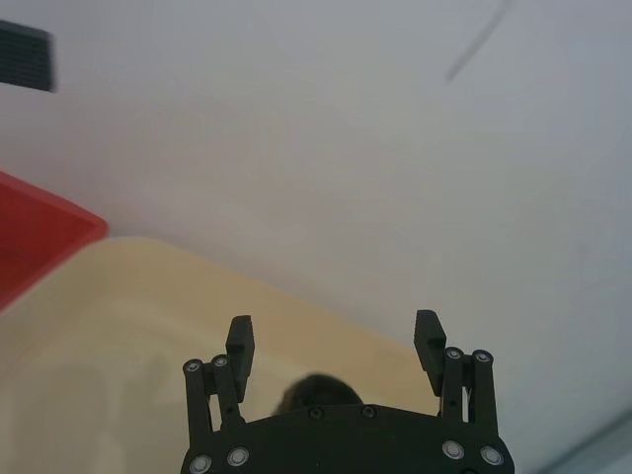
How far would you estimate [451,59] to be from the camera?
0.286m

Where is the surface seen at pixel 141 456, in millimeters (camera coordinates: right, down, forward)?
(-120, 150, 263)

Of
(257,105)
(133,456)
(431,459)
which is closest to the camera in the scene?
(431,459)

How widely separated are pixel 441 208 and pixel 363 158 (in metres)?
0.086

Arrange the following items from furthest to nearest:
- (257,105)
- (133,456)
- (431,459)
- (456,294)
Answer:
(456,294) > (257,105) > (133,456) > (431,459)

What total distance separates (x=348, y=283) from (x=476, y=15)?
0.262 m

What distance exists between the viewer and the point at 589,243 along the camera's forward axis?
0.344 m

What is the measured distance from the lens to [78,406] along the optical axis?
0.875 ft

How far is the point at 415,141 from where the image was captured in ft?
1.065

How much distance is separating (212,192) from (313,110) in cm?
12.5

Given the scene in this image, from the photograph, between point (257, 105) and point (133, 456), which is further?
point (257, 105)

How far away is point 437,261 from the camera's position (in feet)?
1.269

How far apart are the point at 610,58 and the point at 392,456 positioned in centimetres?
30.8

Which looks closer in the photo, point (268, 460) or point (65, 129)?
point (268, 460)

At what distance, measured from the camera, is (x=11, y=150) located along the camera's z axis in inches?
14.11

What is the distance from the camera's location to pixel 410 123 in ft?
1.040

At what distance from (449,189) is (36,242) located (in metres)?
0.363

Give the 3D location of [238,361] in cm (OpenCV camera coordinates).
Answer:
(-3.1, 4.9, 15.1)

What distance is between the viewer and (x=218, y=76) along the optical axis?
12.33 inches

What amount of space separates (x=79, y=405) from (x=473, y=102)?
365 millimetres

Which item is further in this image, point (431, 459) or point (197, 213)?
point (197, 213)

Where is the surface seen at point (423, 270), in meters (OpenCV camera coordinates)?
(0.107, 0.034, 0.395)

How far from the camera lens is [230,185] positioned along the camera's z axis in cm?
36.5
